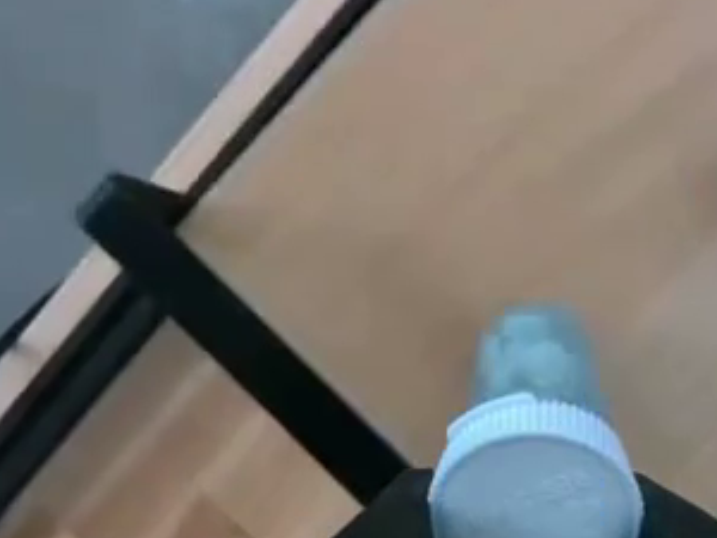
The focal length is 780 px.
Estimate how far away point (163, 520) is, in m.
0.326
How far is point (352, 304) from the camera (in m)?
0.161
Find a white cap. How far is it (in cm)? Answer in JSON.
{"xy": [534, 498], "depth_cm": 9.0}
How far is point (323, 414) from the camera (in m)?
0.131
